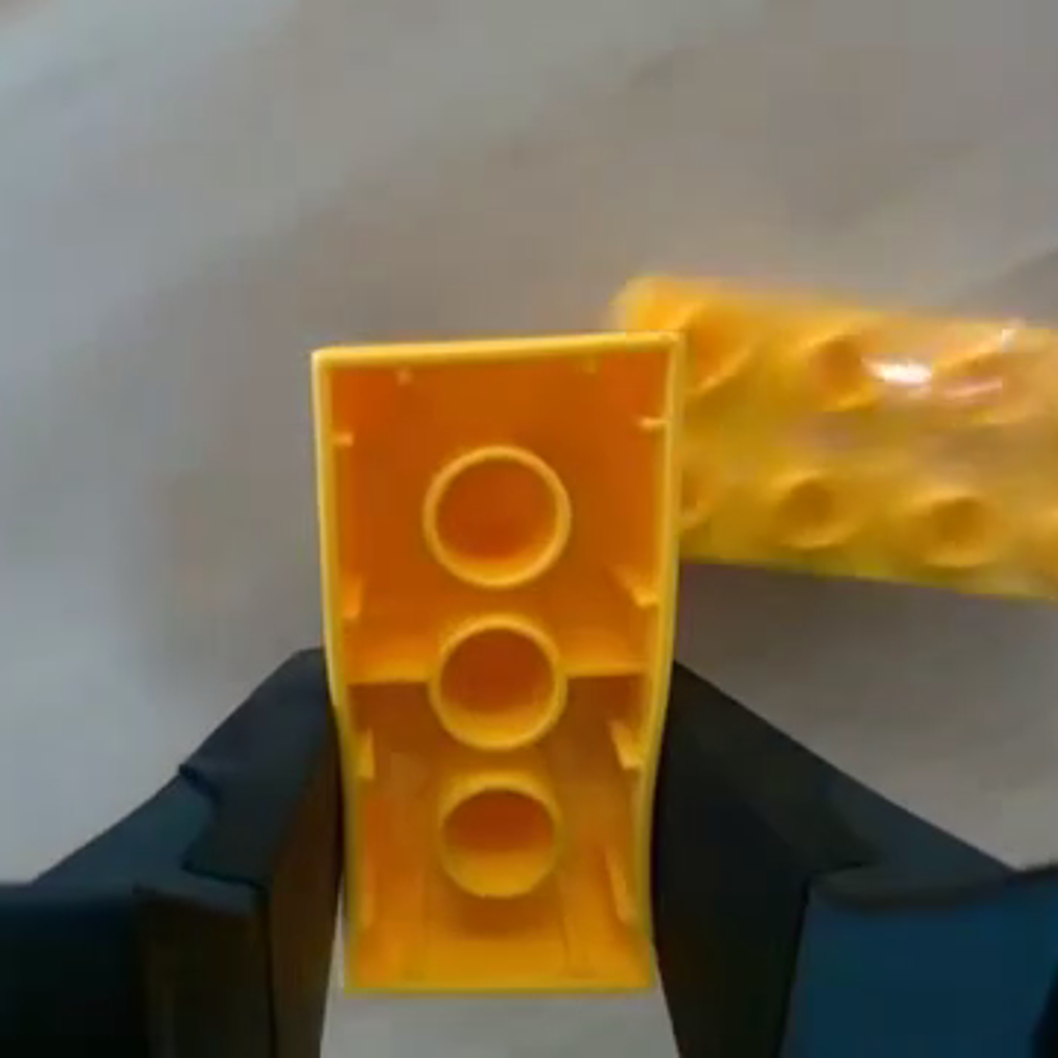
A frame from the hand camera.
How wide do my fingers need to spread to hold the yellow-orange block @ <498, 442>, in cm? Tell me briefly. 3 centimeters
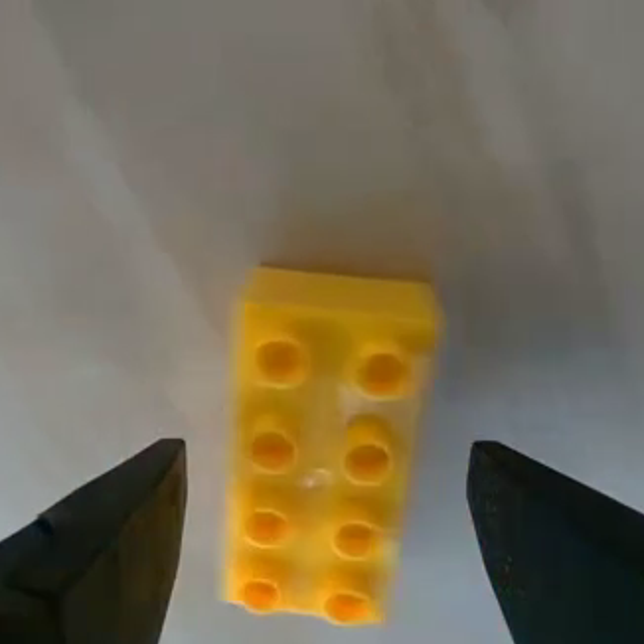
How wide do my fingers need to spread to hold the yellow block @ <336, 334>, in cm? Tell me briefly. 3 centimeters
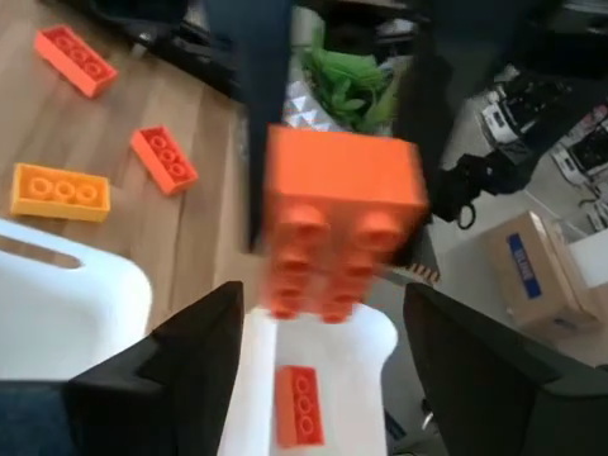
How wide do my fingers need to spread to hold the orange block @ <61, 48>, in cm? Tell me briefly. 4 centimeters
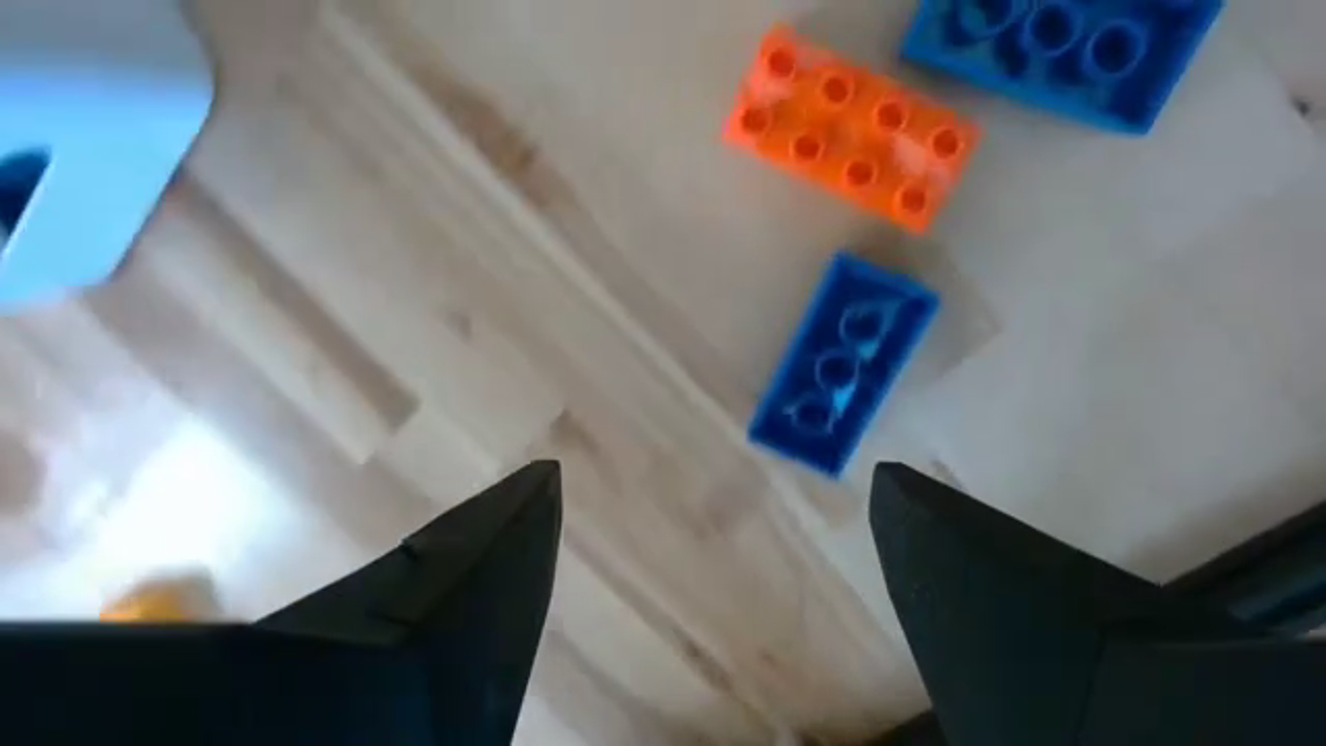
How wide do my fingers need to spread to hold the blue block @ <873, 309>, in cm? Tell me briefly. 3 centimeters
